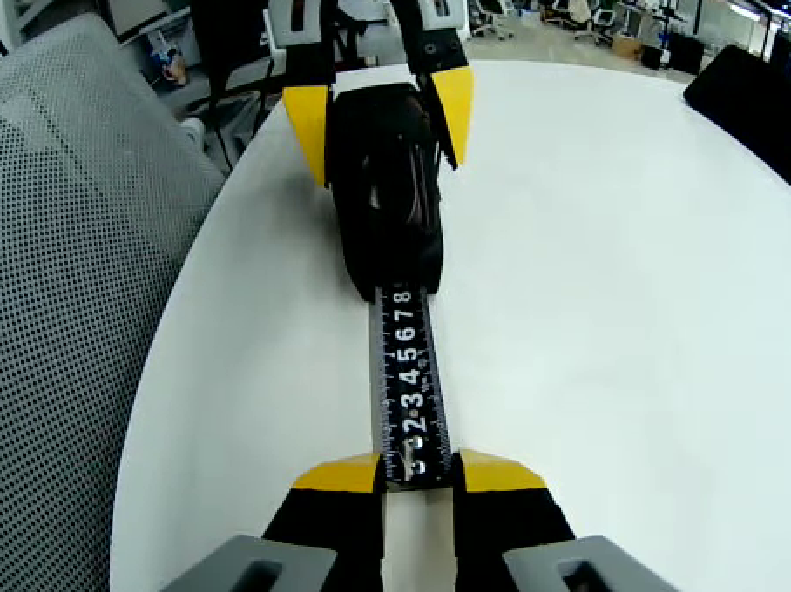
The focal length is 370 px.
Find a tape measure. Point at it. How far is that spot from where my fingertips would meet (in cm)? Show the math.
Where the fingertips would meet: pixel (419, 450), depth ≈ 12.5 cm
Tape measure: pixel (406, 375), depth ≈ 13.9 cm
Forward = object depth - fingertip depth = 13.9 - 12.5 = 1.4 cm
Right of the fingertips ≈ -0.5 cm
Down from the fingertips ≈ -2.6 cm
Total distance = √(forward² + right² + down²) = √(1.4² + (-0.5)² + (-2.6)²) = 3.0 cm
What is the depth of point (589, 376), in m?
0.14
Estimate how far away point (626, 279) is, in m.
0.17
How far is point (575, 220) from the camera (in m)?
0.20
